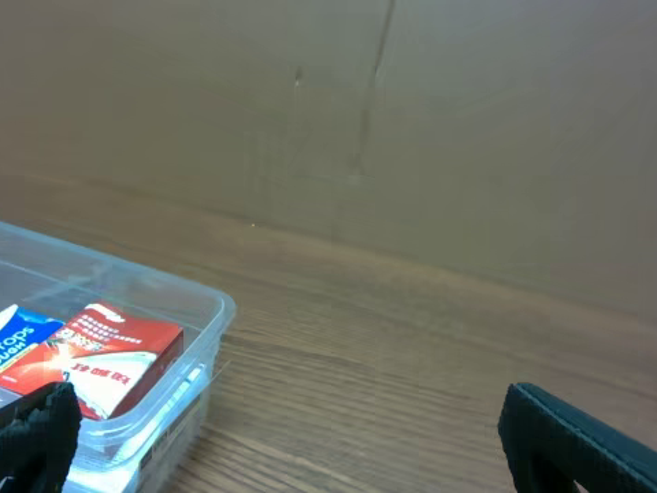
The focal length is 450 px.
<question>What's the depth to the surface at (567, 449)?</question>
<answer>77 millimetres</answer>
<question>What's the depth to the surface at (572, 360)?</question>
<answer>485 millimetres</answer>
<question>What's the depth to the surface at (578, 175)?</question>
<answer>565 millimetres</answer>
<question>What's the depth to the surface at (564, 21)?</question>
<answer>512 millimetres</answer>
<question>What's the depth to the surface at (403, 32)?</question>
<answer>546 millimetres</answer>
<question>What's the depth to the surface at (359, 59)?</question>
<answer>567 millimetres</answer>
